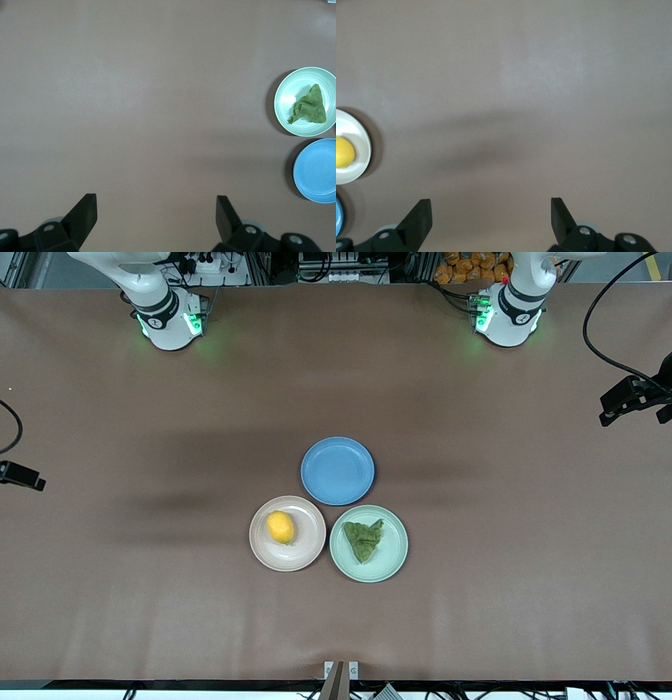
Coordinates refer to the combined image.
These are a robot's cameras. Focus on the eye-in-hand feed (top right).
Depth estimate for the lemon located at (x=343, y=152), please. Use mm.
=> Roughly 492 mm.
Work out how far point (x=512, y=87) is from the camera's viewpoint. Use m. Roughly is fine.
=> Roughly 0.48 m.
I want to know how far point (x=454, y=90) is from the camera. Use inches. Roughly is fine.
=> Roughly 19 in.
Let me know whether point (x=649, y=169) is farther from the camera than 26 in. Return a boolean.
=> False
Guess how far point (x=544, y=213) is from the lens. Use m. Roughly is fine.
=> Roughly 0.53 m.
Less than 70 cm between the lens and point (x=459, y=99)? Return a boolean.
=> True
